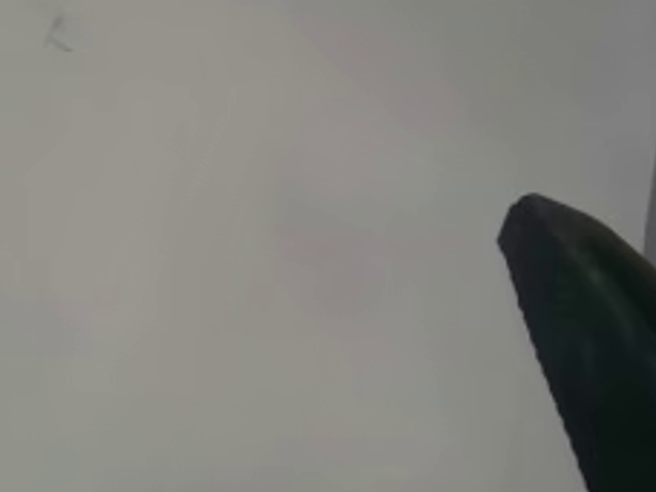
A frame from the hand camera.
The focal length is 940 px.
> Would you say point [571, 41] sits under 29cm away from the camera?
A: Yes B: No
B
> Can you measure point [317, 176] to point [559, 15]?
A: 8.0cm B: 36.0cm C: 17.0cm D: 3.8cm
C
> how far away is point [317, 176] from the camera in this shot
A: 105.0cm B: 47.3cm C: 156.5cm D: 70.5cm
B
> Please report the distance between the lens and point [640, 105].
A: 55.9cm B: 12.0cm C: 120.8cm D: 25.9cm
A
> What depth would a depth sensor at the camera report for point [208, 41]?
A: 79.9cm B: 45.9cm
B
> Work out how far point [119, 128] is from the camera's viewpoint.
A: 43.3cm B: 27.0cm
A
